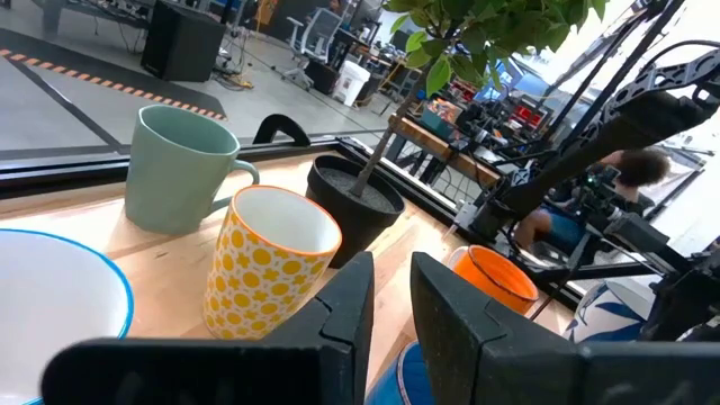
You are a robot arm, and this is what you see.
Would a gripper starting at the right edge of the image have more or less risk of hitting the teal green mug at (x=183, y=150) than one at the left edge?
Less.

If the teal green mug at (x=183, y=150) slid sideways at a constant speed, which way, left or right, would get it out of the photo sooner?
Left.

Rotate this image 180 degrees: would the teal green mug at (x=183, y=150) then appear higher than the yellow-dotted mug at (x=243, y=299)?
No.

